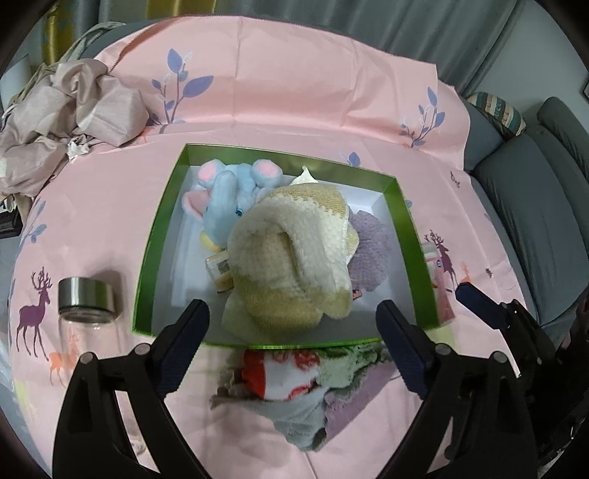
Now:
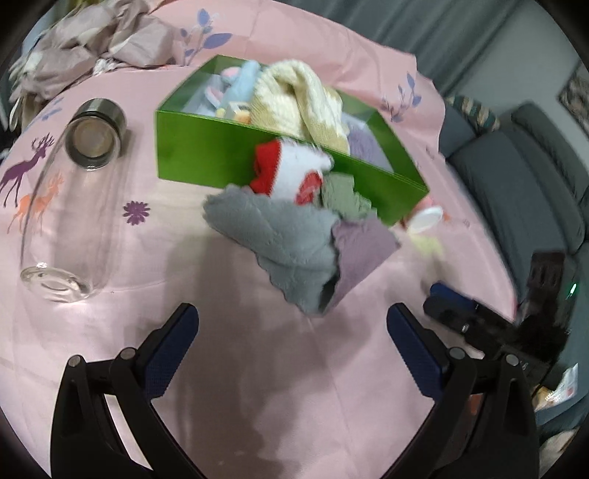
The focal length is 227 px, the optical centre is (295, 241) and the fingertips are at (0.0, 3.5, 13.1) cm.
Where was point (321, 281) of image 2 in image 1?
[313, 432]
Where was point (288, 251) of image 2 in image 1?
[285, 417]
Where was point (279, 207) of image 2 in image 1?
[271, 404]
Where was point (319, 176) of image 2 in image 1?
[306, 386]
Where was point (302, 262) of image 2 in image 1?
[297, 421]
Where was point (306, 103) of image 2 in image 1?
[297, 259]
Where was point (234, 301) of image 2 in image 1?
[242, 442]
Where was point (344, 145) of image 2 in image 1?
[346, 296]
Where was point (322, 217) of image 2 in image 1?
[314, 395]
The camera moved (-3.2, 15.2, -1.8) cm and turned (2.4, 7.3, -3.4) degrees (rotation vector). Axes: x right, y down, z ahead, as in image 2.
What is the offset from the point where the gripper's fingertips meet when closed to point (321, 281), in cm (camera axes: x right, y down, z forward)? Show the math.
Same point in image 1: (313, 432)
Lens distortion: too large to triangulate
Depth by eye ≈ 16.1 cm
Right of the camera = (x - centre x) * depth / focal length = (321 - 295) * 16.1 / 227 = 1.8 cm
Down from the camera = (y - centre y) * depth / focal length = (281 - 241) * 16.1 / 227 = 2.8 cm
Offset = (right, down, depth) - fingertips = (1.8, 2.8, 16.1) - (0.0, 3.5, 13.1) = (1.8, -0.7, 3.0) cm
Between the fingers? no
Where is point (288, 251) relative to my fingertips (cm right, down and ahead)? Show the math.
Same point in image 1: (285, 417)
Lens distortion: too large to triangulate
Depth by eye ≈ 16.1 cm
Right of the camera = (x - centre x) * depth / focal length = (288 - 295) * 16.1 / 227 = -0.5 cm
Down from the camera = (y - centre y) * depth / focal length = (251 - 241) * 16.1 / 227 = 0.7 cm
Offset = (right, down, depth) - fingertips = (-0.5, 0.7, 16.1) - (0.0, 3.5, 13.1) = (-0.5, -2.8, 3.0) cm
Between the fingers? no
